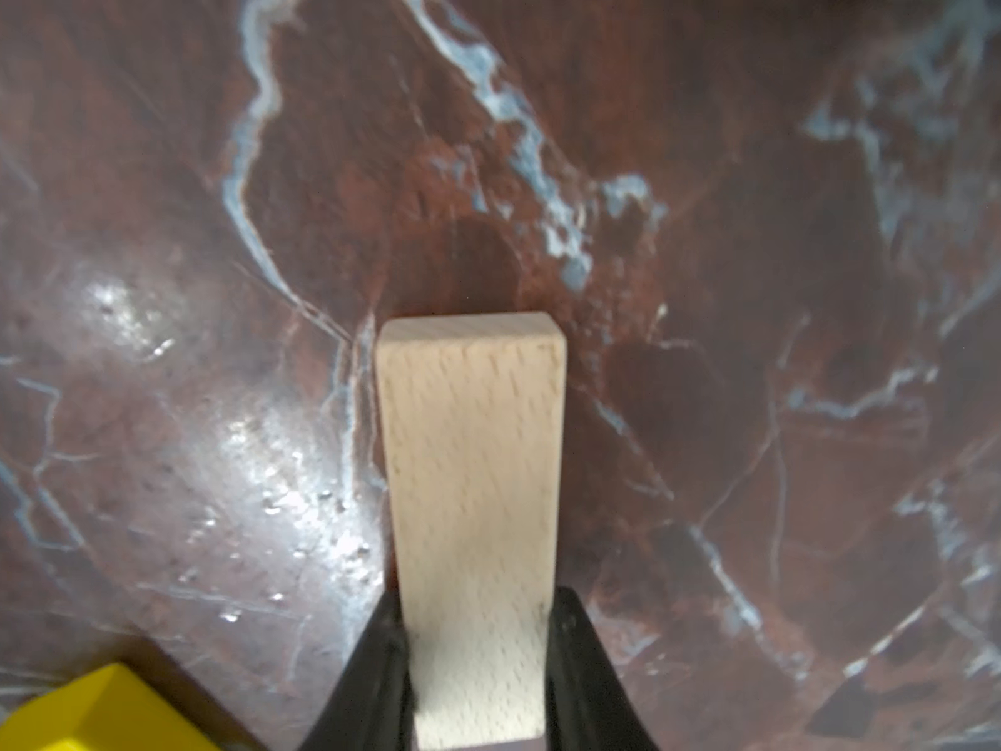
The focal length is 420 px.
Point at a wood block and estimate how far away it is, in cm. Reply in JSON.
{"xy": [472, 373], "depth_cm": 6.4}
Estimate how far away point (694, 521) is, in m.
0.098
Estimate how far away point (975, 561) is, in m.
0.112
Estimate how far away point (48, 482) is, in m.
0.079
